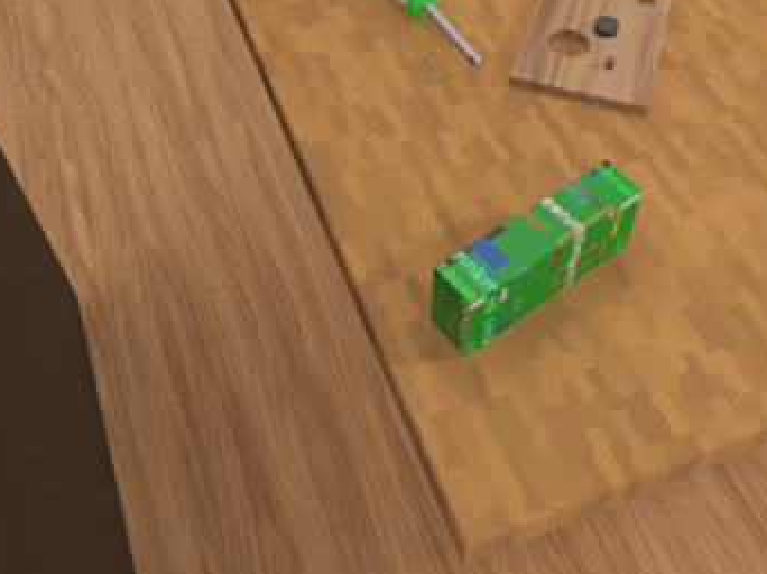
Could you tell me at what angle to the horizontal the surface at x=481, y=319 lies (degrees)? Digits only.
90
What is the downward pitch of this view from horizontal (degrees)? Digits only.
55
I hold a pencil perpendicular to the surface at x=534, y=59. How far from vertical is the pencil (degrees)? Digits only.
0
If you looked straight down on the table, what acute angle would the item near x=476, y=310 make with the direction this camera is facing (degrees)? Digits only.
55
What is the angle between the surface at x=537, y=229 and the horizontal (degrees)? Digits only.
0
